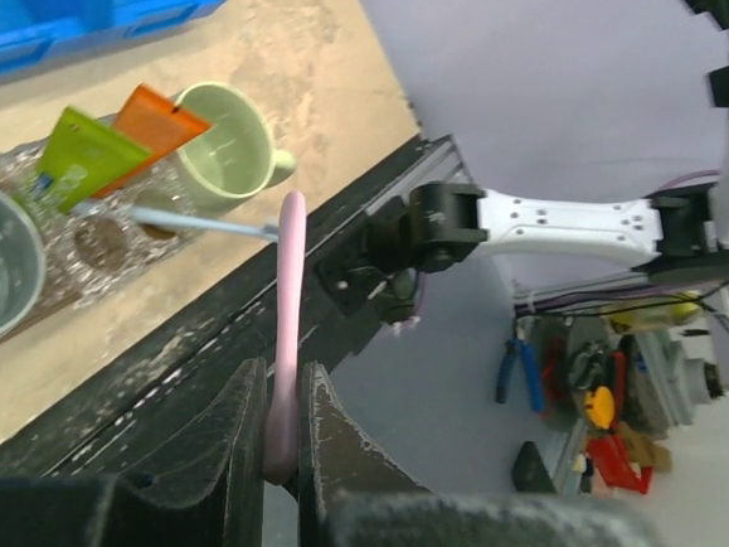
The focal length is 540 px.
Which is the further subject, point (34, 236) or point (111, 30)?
point (111, 30)

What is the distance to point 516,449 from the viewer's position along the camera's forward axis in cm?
83.6

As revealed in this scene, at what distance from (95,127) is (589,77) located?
65.7cm

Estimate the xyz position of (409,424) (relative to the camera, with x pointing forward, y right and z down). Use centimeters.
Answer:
(66.5, 5.3, 18.3)

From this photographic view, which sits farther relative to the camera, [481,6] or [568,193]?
[568,193]

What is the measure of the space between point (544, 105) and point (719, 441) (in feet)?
8.924

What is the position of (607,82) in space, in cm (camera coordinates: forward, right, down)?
(72.0, 30.6, -24.2)

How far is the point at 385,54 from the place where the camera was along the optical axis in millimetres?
848

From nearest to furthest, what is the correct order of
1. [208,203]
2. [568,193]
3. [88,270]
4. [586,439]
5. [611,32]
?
1. [88,270]
2. [208,203]
3. [611,32]
4. [568,193]
5. [586,439]

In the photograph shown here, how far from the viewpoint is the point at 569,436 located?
3.202 ft

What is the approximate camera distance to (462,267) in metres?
0.823

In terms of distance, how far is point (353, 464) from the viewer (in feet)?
0.256

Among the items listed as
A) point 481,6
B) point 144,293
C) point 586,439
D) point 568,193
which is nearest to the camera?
point 144,293

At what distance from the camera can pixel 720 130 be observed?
27.01 inches

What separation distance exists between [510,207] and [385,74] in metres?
0.323

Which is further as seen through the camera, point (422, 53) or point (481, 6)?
point (422, 53)

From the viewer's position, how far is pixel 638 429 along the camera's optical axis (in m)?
1.665

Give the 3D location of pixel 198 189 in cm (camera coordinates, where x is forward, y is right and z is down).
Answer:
(38.1, -12.0, -6.0)

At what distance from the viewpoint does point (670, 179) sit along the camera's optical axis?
0.743 m

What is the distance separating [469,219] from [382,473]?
51.2cm

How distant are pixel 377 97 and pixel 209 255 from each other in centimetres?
37.9

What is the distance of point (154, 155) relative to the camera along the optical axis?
0.329 meters

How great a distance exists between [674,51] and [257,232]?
0.582 meters
